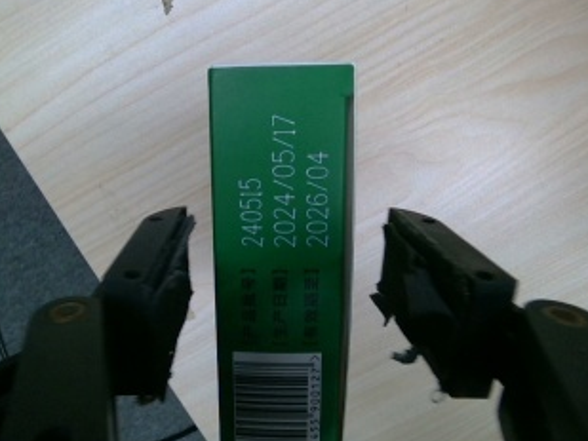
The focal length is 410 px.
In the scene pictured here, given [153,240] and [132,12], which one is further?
[132,12]

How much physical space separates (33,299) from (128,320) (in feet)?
3.136

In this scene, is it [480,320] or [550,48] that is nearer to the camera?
[480,320]

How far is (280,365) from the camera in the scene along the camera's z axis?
0.088 metres

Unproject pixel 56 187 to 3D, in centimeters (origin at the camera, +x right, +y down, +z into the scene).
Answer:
(-13.0, -1.8, 21.3)

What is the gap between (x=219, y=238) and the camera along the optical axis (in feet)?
0.272

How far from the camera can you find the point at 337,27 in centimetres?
21.1

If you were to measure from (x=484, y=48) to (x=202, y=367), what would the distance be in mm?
232

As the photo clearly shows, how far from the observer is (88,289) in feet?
2.787

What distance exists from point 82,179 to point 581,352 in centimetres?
22.0

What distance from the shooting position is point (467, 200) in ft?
0.770

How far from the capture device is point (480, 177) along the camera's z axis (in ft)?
0.764

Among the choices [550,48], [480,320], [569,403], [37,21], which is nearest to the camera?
[569,403]

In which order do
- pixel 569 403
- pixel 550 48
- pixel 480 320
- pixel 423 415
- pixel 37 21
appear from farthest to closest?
pixel 423 415
pixel 550 48
pixel 37 21
pixel 480 320
pixel 569 403

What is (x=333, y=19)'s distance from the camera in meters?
0.210

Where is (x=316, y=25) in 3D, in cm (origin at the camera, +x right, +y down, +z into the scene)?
(1.1, -9.9, 21.0)

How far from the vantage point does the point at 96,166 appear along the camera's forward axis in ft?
0.698

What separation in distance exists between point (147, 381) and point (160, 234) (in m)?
0.029

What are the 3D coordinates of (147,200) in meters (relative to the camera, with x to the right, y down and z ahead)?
(-0.080, -0.011, 0.219)

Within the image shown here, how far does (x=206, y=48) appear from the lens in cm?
20.7

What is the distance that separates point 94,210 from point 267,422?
0.171m

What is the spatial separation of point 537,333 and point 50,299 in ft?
3.199

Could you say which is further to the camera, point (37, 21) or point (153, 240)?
point (37, 21)
